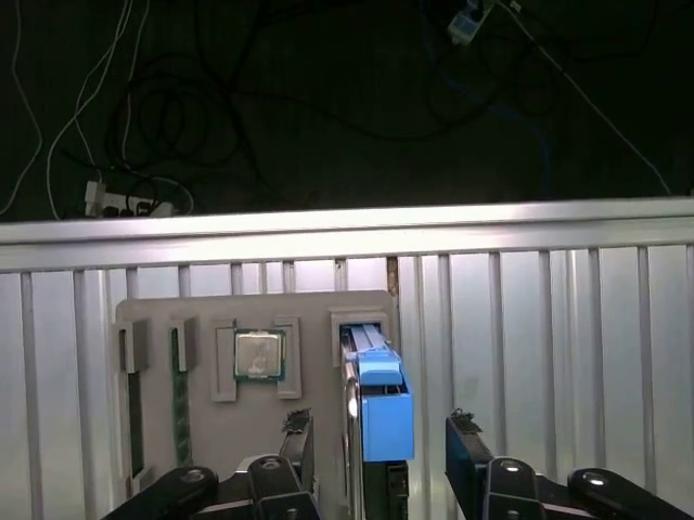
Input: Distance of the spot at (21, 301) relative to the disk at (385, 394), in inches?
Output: approximately 11.8 in
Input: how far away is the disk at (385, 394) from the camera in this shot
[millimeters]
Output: approximately 172 mm
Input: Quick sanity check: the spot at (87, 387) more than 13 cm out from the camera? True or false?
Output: true
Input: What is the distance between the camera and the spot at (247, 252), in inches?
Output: approximately 12.8 in
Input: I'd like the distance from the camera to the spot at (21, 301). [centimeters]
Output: approximately 31.9 cm
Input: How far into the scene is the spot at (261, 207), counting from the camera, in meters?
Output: approximately 1.144 m
